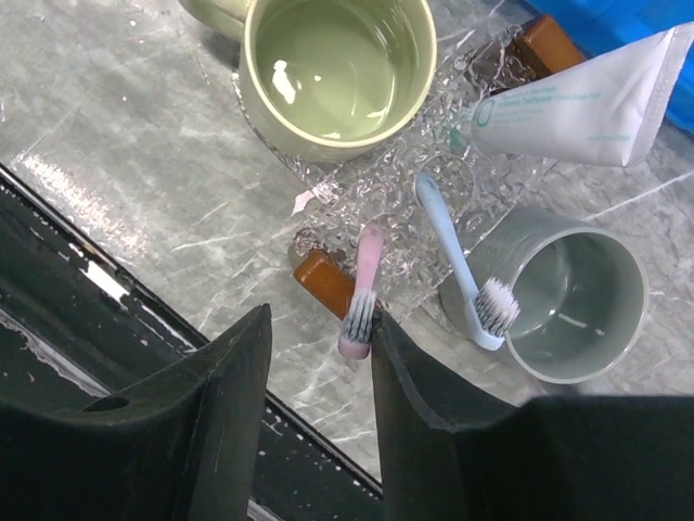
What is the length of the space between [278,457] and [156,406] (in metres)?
0.30

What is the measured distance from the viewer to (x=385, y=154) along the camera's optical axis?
25.4 centimetres

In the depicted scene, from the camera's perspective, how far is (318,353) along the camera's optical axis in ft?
1.11

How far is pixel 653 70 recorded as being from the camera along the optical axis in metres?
0.16

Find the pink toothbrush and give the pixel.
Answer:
[367, 272]

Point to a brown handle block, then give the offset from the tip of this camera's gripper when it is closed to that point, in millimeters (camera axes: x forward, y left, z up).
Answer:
(323, 279), offset (99, 3, 8)

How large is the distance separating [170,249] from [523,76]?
9.38 inches

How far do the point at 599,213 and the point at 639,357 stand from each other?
129 millimetres

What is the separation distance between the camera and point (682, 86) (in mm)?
290

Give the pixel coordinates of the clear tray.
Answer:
(411, 217)

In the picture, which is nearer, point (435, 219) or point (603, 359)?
point (435, 219)

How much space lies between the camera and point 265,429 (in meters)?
0.34

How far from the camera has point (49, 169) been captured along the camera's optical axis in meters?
0.29

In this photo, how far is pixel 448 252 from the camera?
8.38 inches

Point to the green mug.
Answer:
[337, 64]

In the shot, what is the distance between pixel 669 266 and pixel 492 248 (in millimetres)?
196

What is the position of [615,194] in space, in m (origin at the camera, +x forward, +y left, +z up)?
(0.356, -0.202, 0.049)

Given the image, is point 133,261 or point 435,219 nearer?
point 435,219

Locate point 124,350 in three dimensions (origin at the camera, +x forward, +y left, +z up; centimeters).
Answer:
(31.4, 15.1, -6.0)

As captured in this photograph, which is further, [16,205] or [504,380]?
[504,380]

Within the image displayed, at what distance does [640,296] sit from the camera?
0.27 metres

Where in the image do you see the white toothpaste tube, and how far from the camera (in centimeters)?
(574, 110), 19.4 centimeters
